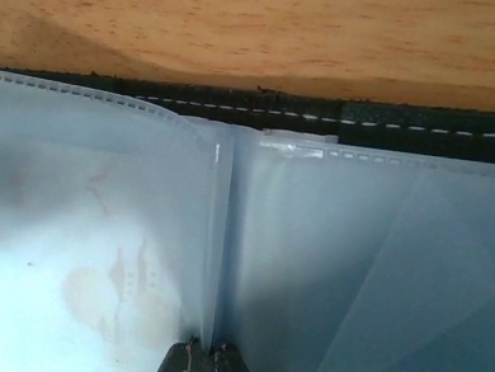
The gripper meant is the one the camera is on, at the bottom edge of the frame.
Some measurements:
Input: Is the faint reddish blotch at (102, 286) right of the gripper or left of it?
A. left B. right
Output: A
Input: How much does the wrist need to advance for the fingertips to be even with the faint reddish blotch at (102, 286)?
Output: 0.8 cm.
